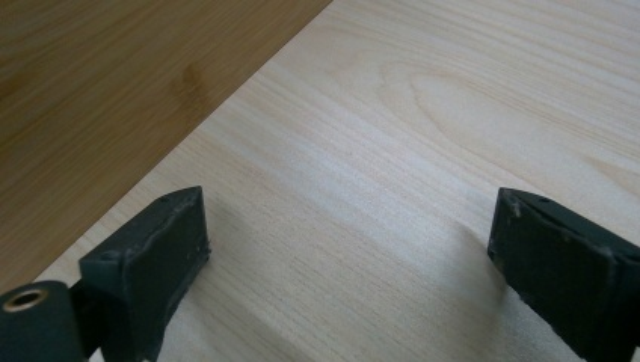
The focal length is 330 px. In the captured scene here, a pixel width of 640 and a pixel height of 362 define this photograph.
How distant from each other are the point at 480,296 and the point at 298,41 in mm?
121

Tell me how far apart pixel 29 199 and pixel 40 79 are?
0.032 metres

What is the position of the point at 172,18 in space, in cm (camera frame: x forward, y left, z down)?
(9.1, 4.1, -4.5)

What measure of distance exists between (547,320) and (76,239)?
5.06 inches

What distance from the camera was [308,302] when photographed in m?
0.093

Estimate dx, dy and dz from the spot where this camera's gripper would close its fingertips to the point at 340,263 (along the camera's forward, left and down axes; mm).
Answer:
(-14, 3, 18)

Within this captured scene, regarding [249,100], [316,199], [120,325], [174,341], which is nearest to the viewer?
[120,325]

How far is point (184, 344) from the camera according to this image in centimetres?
8.8

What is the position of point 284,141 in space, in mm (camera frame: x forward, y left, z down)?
(120, 13, -14)

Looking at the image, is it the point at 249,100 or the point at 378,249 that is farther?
the point at 249,100

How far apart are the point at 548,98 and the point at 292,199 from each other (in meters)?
0.109

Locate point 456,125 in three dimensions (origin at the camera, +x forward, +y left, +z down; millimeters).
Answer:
(123, -52, -21)

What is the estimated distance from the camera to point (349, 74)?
0.135 metres

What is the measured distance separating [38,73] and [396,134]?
0.102m

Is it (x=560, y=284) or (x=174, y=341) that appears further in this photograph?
(x=174, y=341)

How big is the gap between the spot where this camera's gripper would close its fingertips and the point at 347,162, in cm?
1.3

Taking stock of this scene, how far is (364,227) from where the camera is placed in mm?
104

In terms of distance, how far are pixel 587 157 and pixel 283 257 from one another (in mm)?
112

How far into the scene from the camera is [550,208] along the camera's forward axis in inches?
2.89

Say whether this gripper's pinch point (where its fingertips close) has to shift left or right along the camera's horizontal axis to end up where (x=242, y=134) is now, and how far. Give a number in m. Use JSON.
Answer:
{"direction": "left", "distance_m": 0.037}

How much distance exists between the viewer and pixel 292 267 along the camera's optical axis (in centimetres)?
9.8

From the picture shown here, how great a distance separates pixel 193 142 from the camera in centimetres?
11.9

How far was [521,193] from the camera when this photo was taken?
0.082 meters

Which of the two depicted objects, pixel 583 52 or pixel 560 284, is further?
pixel 583 52

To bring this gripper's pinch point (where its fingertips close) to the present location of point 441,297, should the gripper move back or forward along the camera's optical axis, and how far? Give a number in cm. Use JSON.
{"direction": "back", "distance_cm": 1.9}

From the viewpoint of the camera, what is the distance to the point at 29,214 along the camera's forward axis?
8.4 centimetres

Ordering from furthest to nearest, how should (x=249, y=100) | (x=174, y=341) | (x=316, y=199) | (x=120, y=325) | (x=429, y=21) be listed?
1. (x=429, y=21)
2. (x=249, y=100)
3. (x=316, y=199)
4. (x=174, y=341)
5. (x=120, y=325)
